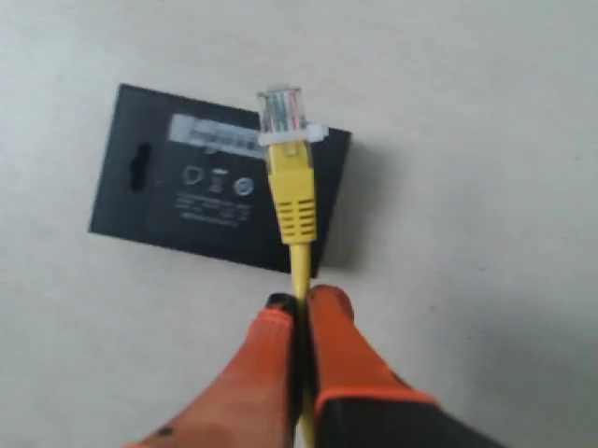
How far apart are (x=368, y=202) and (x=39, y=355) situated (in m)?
0.147

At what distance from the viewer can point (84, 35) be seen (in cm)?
18.1

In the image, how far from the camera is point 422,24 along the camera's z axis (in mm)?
178

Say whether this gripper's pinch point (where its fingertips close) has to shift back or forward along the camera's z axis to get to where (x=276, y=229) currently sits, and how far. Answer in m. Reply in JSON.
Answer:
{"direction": "forward", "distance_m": 0.039}

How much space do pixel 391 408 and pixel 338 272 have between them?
0.388 ft

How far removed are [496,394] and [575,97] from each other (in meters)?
0.121

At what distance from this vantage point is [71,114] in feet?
0.601

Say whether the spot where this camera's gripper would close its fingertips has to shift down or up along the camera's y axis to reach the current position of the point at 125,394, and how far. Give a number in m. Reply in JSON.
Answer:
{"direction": "down", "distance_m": 0.044}

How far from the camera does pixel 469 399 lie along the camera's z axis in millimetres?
187

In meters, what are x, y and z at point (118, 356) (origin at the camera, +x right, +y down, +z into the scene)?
(-0.073, 0.061, 0.189)

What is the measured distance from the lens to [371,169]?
7.18 inches

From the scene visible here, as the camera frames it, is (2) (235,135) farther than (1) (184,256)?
No

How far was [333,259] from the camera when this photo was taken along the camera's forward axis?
18.5 cm

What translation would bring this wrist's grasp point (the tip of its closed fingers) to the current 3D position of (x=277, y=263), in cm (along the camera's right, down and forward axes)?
(-0.9, -1.3, 4.0)

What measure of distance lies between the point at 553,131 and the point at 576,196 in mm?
27

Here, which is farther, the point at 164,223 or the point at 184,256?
the point at 184,256

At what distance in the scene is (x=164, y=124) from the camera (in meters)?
0.158

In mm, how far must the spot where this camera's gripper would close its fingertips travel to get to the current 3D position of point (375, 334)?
75

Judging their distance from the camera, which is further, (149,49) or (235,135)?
(149,49)

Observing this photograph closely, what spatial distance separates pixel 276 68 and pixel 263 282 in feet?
0.279

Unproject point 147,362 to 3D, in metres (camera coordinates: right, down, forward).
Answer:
(-0.061, 0.064, 0.189)

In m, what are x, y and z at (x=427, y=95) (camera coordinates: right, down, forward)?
(0.050, -0.043, 0.180)

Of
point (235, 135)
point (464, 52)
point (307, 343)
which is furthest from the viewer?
point (464, 52)

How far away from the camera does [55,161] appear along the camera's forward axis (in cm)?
18.5

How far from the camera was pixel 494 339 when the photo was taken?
0.186 metres

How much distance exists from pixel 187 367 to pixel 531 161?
15.9cm

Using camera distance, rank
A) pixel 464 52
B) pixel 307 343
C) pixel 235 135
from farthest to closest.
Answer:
pixel 464 52 > pixel 235 135 > pixel 307 343
